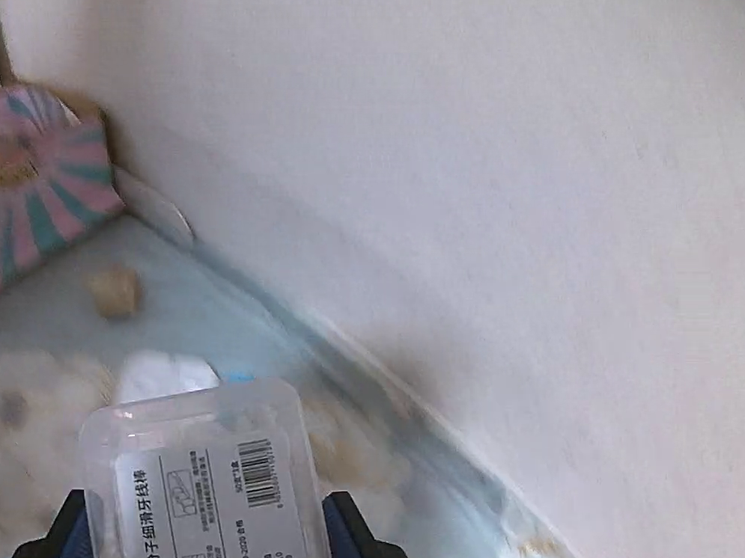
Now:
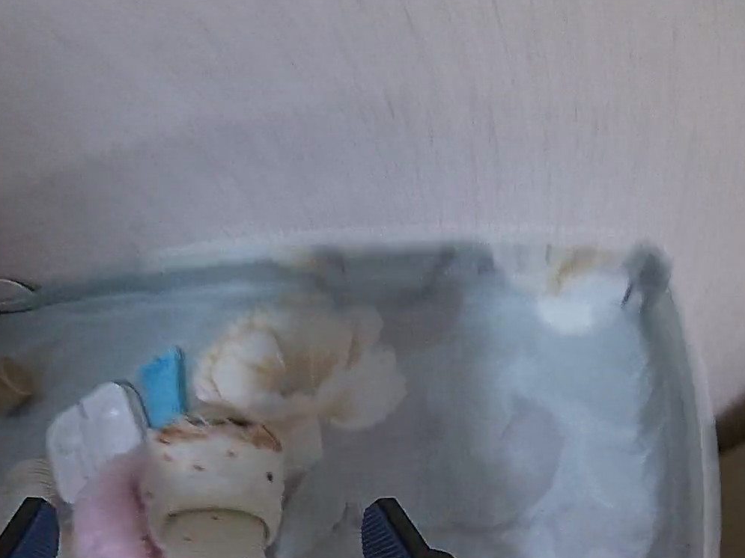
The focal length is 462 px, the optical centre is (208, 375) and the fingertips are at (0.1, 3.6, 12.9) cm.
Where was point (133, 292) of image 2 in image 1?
[266, 310]
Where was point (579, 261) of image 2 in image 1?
[544, 547]
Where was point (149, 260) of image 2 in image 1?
[304, 310]
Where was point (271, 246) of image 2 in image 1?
[389, 380]
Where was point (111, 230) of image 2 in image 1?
[292, 263]
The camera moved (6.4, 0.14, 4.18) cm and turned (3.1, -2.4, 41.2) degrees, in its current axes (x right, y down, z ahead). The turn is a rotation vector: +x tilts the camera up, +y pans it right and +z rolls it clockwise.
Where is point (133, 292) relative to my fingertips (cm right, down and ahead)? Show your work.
In image 1: (266, 310)
Lens distortion: small
With the camera's turn undone = (266, 310) rotated by (-3.1, 2.4, -41.2) degrees = (235, 304)
Disparity in x = 235 - 133 = 102 px
Pixels from centre = 235 - 208 = 27 px
Depth = (focal length * move right - pixels from centre * move ahead) / disparity = (462 * 6.4 - 27 * 4.18) / 102 = (2956.8 - 112.86) / 102 = 2843.94 / 102 = 27.9 cm
Right of the camera = (x - centre x) * depth / focal length = (133 - 208) * 27.9 / 462 = -4.5 cm
Down from the camera = (y - centre y) * depth / focal length = (292 - 375) * 27.9 / 462 = -5.0 cm
Offset = (right, down, depth) - fingertips = (-4.5, -5.0, 27.9) - (0.1, 3.6, 12.9) = (-4.6, -8.6, 15.0) cm
Would the fingertips close on that exact spot? no
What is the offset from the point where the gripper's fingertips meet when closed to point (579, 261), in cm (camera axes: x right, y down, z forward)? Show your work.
In image 1: (544, 547)
Lens distortion: too large to triangulate
Depth by eye ≈ 15.1 cm
Right of the camera ≈ 16.6 cm
Down from the camera ≈ -5.1 cm
Offset = (right, down, depth) - fingertips = (16.6, -5.1, 15.1) - (0.1, 3.6, 12.9) = (16.5, -8.7, 2.2) cm
Would the fingertips close on that exact spot? no
